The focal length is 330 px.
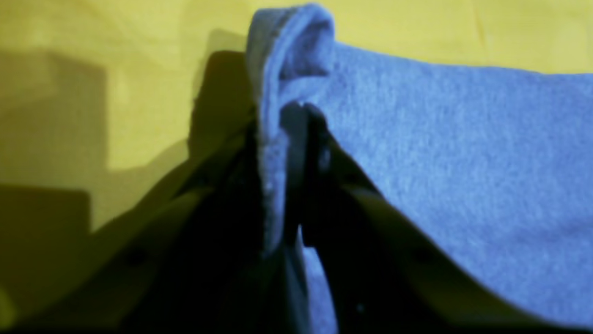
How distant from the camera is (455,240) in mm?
165

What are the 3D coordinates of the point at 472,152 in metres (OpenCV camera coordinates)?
(0.090, -0.008, 0.176)

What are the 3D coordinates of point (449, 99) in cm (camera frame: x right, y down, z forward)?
(7.7, -3.4, 17.1)

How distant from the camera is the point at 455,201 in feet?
0.554

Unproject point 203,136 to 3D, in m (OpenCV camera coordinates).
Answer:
(-0.036, -0.012, 0.126)

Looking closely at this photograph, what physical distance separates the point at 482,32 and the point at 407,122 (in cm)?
10.0

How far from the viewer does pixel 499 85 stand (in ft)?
0.617

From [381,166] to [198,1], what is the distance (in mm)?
104

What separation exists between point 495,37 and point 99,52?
8.78 inches

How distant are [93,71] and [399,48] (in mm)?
144

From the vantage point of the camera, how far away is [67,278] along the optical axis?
10.2cm

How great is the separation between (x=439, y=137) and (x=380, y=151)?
0.038 meters

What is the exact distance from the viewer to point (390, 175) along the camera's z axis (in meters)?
0.152

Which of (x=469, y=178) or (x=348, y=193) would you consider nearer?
(x=348, y=193)

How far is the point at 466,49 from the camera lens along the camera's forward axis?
0.199 metres

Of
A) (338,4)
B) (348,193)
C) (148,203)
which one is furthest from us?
(338,4)

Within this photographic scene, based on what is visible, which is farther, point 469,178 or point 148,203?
point 469,178

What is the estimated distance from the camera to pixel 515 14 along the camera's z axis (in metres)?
0.225

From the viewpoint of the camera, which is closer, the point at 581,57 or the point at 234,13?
the point at 234,13

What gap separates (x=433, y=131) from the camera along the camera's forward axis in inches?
6.54

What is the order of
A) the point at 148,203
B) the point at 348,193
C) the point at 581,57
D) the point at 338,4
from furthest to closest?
1. the point at 581,57
2. the point at 338,4
3. the point at 148,203
4. the point at 348,193

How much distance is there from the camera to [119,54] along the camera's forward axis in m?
0.115

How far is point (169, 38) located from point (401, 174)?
0.115 meters
